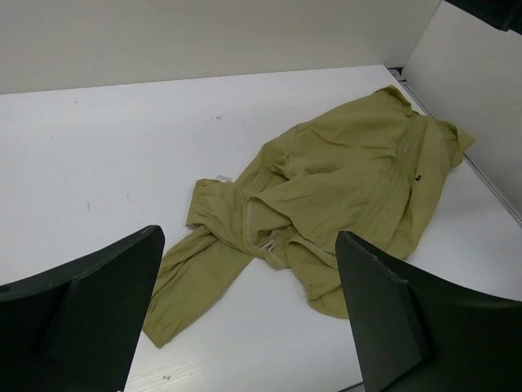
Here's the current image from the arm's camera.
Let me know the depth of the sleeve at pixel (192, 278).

48.0 cm

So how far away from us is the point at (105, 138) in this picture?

62.3 cm

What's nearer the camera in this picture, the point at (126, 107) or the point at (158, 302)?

the point at (158, 302)

